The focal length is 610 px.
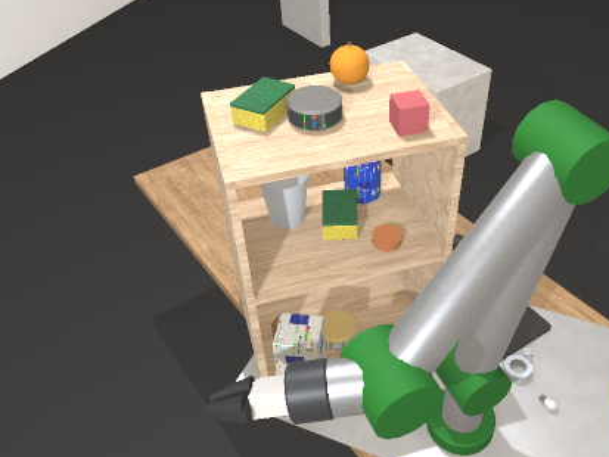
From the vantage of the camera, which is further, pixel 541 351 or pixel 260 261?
pixel 541 351

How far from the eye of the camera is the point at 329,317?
1218mm

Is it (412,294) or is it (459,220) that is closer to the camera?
(412,294)

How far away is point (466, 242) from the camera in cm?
70.6

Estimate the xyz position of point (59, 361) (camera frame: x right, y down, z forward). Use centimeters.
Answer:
(-79.9, 43.7, 203.9)

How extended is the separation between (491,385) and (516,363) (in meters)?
0.272

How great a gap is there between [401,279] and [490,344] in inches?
17.74

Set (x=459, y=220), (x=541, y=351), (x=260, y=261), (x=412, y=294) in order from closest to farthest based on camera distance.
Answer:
(x=260, y=261) < (x=541, y=351) < (x=412, y=294) < (x=459, y=220)

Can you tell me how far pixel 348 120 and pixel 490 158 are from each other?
1983 mm

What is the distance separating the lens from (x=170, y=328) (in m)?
2.115

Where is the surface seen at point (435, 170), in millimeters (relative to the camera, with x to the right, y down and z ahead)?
(218, -97, 996)

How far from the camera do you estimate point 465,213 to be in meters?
2.470

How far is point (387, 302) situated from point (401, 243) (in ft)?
0.830

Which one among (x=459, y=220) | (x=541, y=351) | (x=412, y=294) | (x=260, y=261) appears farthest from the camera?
(x=459, y=220)

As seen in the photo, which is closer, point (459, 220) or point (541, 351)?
point (541, 351)

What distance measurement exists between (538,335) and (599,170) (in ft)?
1.976

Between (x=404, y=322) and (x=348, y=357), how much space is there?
7.9 cm

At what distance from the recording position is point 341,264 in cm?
103.8

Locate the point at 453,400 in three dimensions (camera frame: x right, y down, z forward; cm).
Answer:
(24.4, 28.2, 98.1)

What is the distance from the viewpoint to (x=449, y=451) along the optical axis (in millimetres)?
1032

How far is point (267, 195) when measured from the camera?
1.062 m

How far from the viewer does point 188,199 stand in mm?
1616

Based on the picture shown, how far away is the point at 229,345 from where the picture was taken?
204.0 cm
